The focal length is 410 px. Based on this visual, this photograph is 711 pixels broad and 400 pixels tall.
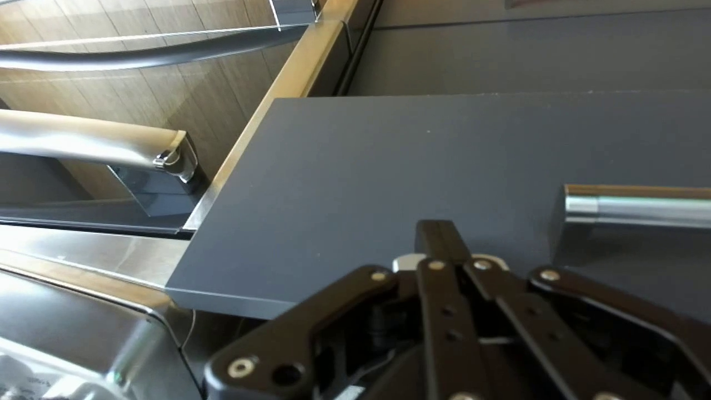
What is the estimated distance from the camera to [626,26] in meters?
0.469

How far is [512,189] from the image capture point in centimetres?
19.2

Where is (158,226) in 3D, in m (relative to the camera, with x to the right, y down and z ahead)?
(-0.134, 0.017, 0.273)

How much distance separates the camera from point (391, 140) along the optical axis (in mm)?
228

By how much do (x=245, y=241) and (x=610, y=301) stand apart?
0.149 meters

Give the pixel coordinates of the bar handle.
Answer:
(644,205)

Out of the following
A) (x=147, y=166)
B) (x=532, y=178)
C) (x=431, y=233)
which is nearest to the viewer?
(x=431, y=233)

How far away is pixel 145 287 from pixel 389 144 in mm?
149

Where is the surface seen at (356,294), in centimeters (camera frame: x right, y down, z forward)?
(-0.1, 2.5, 11.0)

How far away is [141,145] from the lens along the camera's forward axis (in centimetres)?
26.4

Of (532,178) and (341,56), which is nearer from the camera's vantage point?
(532,178)

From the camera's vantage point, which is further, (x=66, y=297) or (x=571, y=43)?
(x=571, y=43)

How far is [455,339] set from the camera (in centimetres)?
8.7

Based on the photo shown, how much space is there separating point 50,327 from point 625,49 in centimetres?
54.5

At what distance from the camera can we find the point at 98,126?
28.0 cm

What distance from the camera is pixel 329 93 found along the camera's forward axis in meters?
0.421

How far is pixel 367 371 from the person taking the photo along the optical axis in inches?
4.56

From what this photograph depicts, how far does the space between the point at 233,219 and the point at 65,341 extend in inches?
3.67
